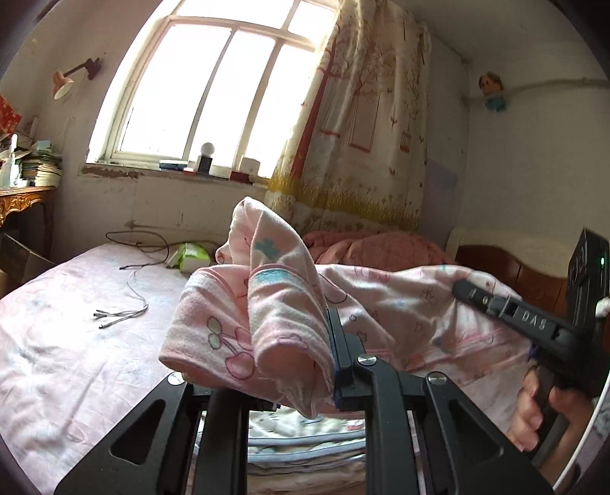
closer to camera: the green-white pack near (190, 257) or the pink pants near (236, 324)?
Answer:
pink pants
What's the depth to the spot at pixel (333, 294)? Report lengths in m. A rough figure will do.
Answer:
0.15
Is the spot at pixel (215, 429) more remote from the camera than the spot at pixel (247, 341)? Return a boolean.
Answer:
False
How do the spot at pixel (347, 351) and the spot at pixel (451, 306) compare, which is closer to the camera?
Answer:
spot at pixel (347, 351)
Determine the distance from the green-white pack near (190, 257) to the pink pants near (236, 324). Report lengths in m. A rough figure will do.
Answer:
0.73
